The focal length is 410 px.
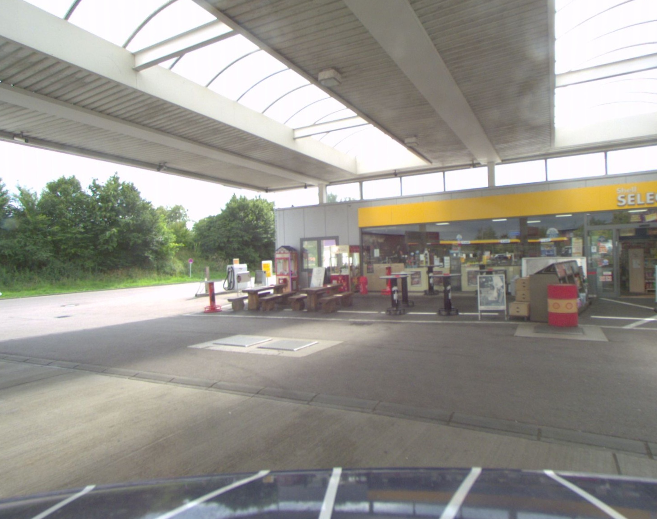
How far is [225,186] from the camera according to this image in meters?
17.5

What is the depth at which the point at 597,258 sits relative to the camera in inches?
537

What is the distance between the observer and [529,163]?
572 inches

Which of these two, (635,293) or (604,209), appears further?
(635,293)

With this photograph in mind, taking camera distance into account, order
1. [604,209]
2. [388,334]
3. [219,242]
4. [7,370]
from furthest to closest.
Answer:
[219,242] > [604,209] > [388,334] > [7,370]

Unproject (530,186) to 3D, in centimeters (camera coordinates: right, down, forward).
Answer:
(701, -255, 1414)

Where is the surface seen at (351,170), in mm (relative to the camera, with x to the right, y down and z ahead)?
(914, -3540, 16334)

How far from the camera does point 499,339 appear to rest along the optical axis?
8.29 meters

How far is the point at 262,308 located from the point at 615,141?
42.3 feet

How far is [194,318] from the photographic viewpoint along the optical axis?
46.3ft

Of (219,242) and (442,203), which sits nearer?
(442,203)

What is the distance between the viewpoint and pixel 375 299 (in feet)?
52.1

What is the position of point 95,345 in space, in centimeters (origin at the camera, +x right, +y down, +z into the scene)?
(-544, 200, 974)

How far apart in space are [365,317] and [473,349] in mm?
5086

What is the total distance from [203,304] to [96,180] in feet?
64.1

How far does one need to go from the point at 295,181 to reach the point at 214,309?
5995 mm

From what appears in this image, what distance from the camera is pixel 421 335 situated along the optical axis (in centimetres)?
927

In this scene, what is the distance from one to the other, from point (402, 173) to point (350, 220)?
2.93m

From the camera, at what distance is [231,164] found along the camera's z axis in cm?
1365

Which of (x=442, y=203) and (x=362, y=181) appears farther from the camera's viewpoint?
(x=362, y=181)

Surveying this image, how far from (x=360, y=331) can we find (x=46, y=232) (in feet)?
87.6

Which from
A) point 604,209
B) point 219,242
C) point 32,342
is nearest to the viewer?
point 32,342

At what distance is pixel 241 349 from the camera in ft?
27.0
